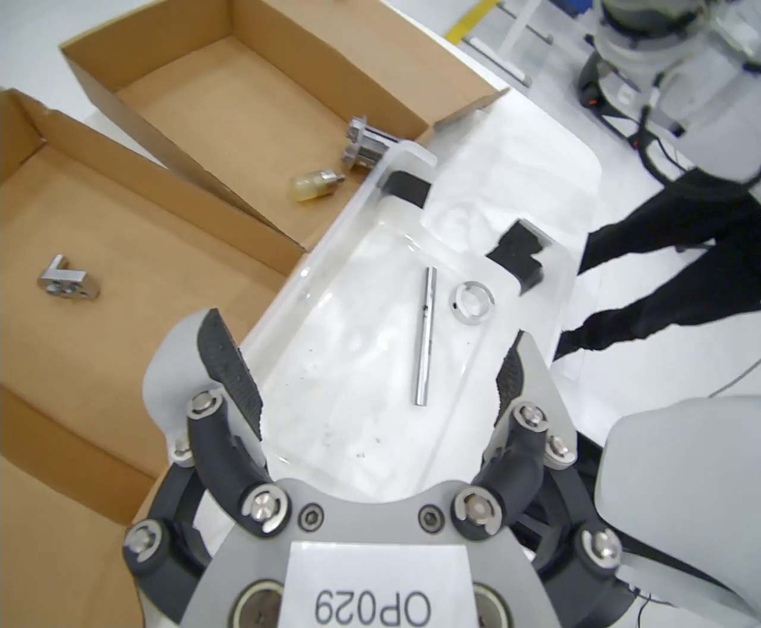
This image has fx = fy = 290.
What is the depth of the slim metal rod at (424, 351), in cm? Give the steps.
True size: about 15.2 cm
Edges: (420, 405), (431, 267)
Size in the image = sqrt((431 - 420)^2 + (405 - 267)^2) = 138 px
Depth = focal length * true size / size in the image = 290 * 15.2 / 138 = 31.9 cm
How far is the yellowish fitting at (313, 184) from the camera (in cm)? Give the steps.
True size: about 6.1 cm
Edges: (291, 190), (345, 177)
Size in the image = sqrt((345 - 291)^2 + (190 - 177)^2) = 56 px
Depth = focal length * true size / size in the image = 290 * 6.1 / 56 = 31.6 cm
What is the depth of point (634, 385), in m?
1.317
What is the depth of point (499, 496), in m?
0.063
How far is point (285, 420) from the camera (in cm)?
24.4
